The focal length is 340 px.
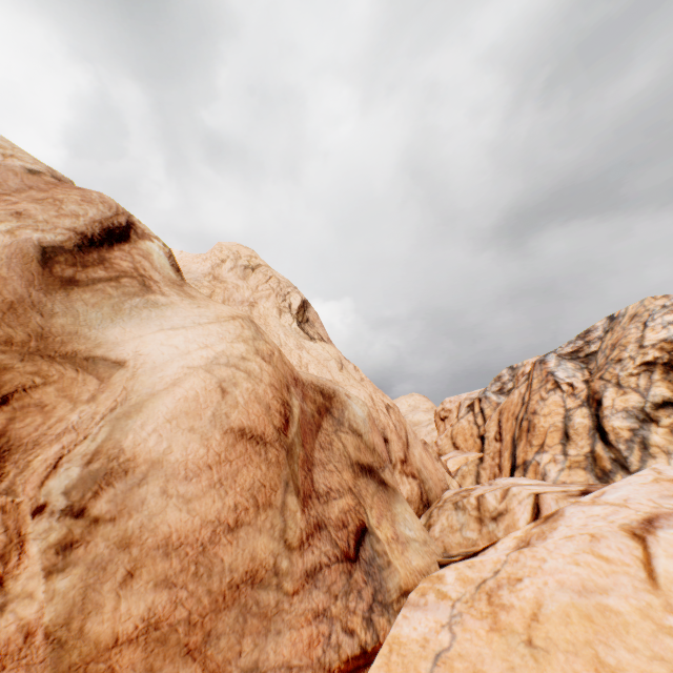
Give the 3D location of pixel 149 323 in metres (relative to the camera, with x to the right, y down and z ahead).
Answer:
(-3.53, -0.25, 6.36)

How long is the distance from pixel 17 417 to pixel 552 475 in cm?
1985

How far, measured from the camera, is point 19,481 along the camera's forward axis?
4.01 meters

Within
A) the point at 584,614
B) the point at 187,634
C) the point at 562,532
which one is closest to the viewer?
the point at 187,634

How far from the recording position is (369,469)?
27.5 ft

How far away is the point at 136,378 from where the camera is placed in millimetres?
5449

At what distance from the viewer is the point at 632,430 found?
14586 mm

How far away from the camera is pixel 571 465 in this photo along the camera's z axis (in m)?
16.1

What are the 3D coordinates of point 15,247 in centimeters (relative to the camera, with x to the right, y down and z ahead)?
(-540, -149, 565)

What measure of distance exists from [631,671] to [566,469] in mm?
14781

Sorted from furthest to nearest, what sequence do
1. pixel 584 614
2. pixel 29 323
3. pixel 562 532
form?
pixel 562 532
pixel 29 323
pixel 584 614

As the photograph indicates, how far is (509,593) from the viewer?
521 centimetres

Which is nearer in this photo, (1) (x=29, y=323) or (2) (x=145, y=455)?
(2) (x=145, y=455)

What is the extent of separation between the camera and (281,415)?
19.8 feet

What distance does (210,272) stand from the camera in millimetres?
16047

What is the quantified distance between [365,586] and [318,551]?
1.22 meters

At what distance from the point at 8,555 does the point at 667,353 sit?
71.9 ft

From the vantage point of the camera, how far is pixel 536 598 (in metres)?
4.88

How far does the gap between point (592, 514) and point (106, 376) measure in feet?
28.0

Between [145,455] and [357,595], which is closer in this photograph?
[145,455]

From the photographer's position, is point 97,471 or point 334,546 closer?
point 97,471

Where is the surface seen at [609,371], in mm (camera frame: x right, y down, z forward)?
(13495, 1742, 16641)

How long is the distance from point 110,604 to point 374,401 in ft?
33.1
